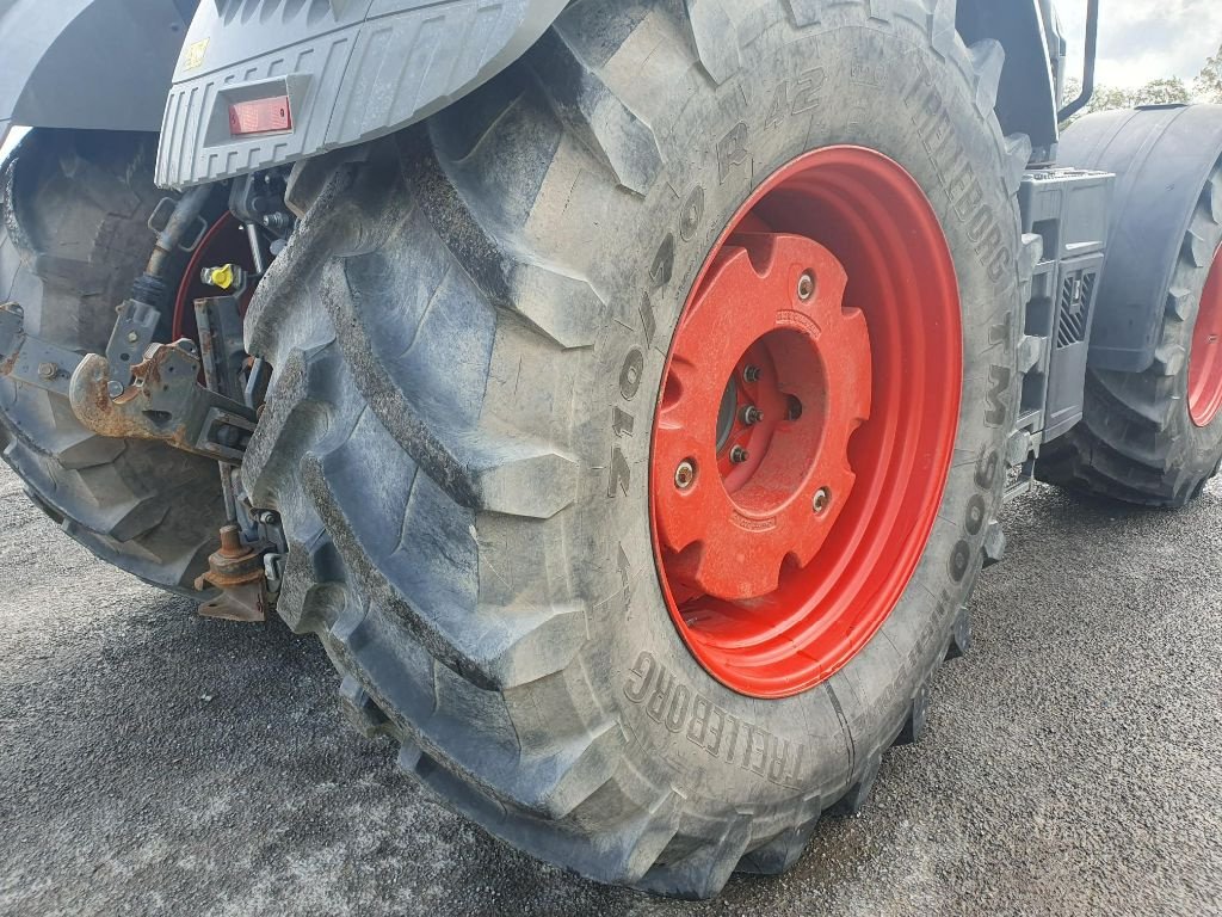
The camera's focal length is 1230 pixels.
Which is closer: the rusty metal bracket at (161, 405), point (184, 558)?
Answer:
rusty metal bracket at (161, 405)
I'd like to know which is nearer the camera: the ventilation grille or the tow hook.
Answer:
tow hook
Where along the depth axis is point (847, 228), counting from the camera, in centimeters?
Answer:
290
